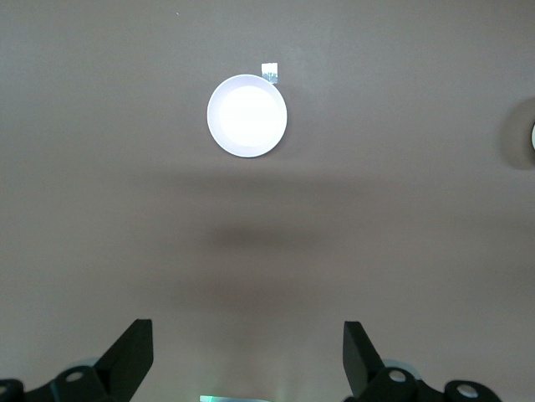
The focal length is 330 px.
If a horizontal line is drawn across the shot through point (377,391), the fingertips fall above it.
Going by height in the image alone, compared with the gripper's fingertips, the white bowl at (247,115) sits higher.
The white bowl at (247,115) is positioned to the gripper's left.
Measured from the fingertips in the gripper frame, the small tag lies 0.009 metres right, 0.235 metres up and 0.361 metres forward.
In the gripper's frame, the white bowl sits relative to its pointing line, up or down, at 0.172 metres up.
